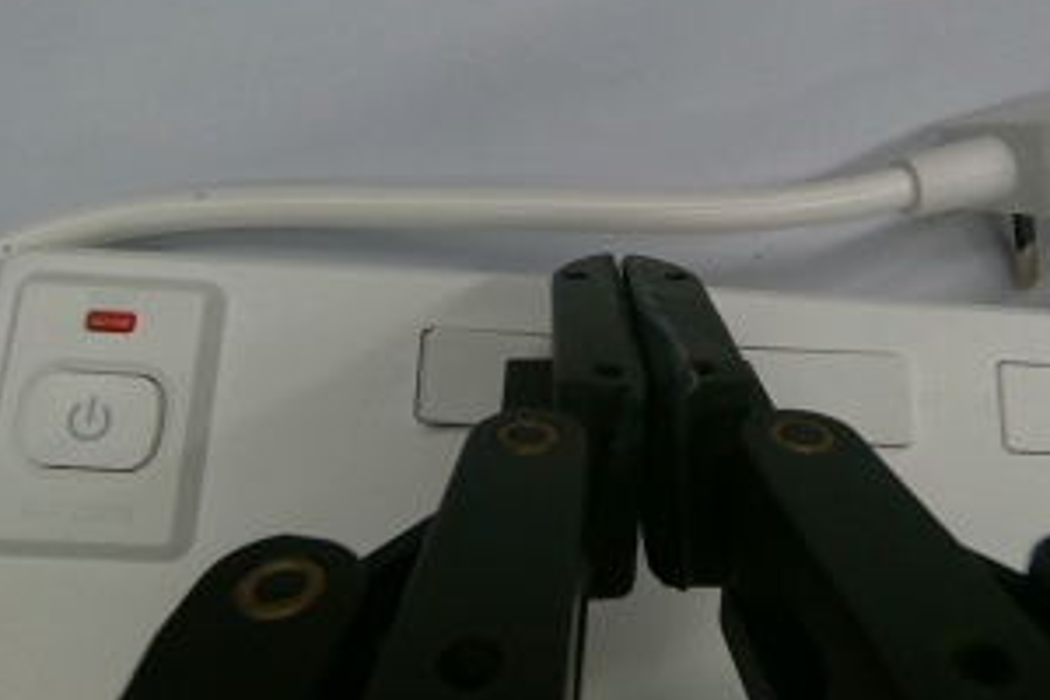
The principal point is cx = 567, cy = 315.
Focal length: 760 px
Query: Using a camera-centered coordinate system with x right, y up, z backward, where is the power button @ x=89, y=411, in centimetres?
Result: (-6.6, -1.3, -10.5)
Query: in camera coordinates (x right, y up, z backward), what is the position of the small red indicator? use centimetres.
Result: (-6.4, -0.1, -10.8)
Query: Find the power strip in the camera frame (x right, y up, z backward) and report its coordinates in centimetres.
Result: (-4.3, -1.0, -11.0)
